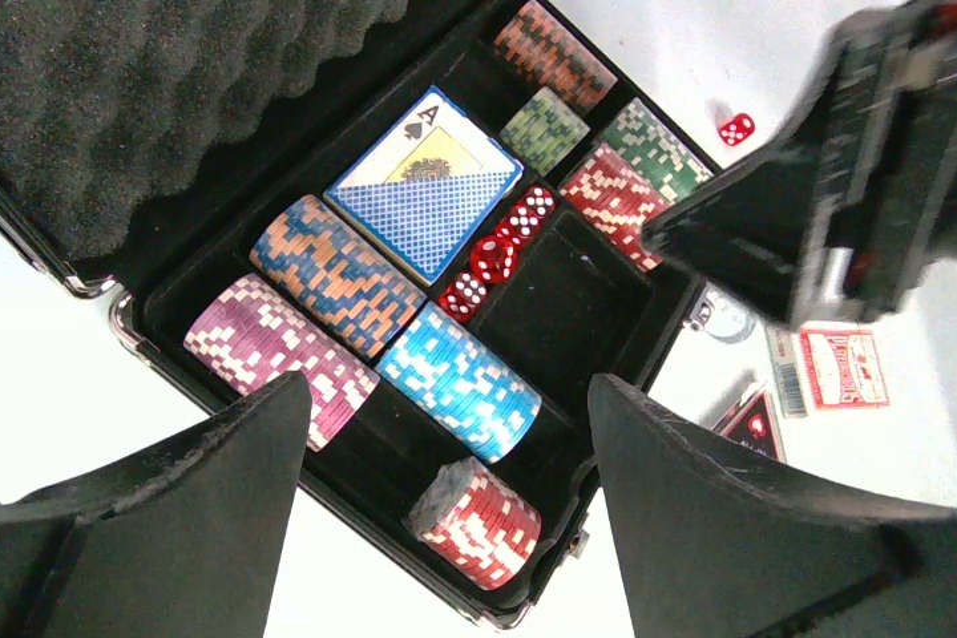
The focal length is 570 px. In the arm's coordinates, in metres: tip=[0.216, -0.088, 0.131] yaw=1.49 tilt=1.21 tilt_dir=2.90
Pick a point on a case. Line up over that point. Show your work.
Case: at (604, 328)
Going straight down, the gripper lands at: (347, 431)
Gap right in the picture ≈ 0.142 m
Gap up in the picture ≈ 0.062 m
Picture right, in the arm's axes = (cos(yaw), sin(yaw)) = (cos(1.49), sin(1.49)) = (0.081, 0.997)
Picture up, in the arm's axes = (-sin(yaw), cos(yaw)) = (-0.997, 0.081)
Move = gap right × picture right + gap up × picture up = 0.142 × (0.081, 0.997) + 0.062 × (-0.997, 0.081) = (-0.050, 0.147) m
Goal = tip + move = (0.216, -0.088) + (-0.050, 0.147) = (0.166, 0.059) m
Distance to move = √((-0.050)² + 0.147²) = 0.155 m
Lined up before moving (within 0.02 m)? 0.155 ≥ 0.02, so no
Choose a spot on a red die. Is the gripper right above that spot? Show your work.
Red die: at (493, 259)
Going straight down, the gripper lands at: (347, 431)
Gap right in the picture ≈ 0.064 m
Gap up in the picture ≈ 0.083 m
Picture right, in the arm's axes = (cos(yaw), sin(yaw)) = (cos(1.49), sin(1.49)) = (0.081, 0.997)
Picture up, in the arm's axes = (-sin(yaw), cos(yaw)) = (-0.997, 0.081)
Move = gap right × picture right + gap up × picture up = 0.064 × (0.081, 0.997) + 0.083 × (-0.997, 0.081) = (-0.078, 0.071) m
Goal = tip + move = (0.216, -0.088) + (-0.078, 0.071) = (0.138, -0.017) m
Distance to move = √((-0.078)² + 0.071²) = 0.105 m
Lined up (within 0.02 m)? 0.105 ≥ 0.02, so no
